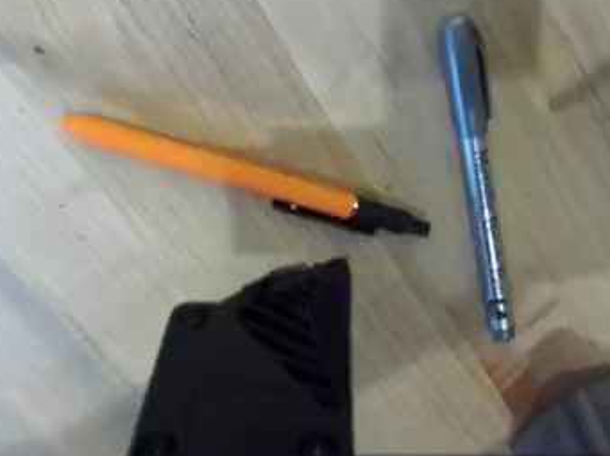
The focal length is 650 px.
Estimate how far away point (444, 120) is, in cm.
25.7
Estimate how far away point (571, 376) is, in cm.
31.3
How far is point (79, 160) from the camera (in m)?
0.250
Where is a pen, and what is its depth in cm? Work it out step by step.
Pixel: (306, 197)
Edges: (61, 124), (426, 233)
Span in pixels = √((426 - 61)² + (233 - 124)²) = 381 px
Physical span ≈ 14.5 cm
Depth = focal length · physical span / span in pixels = 650 · 14.5 / 381 = 24.7 cm
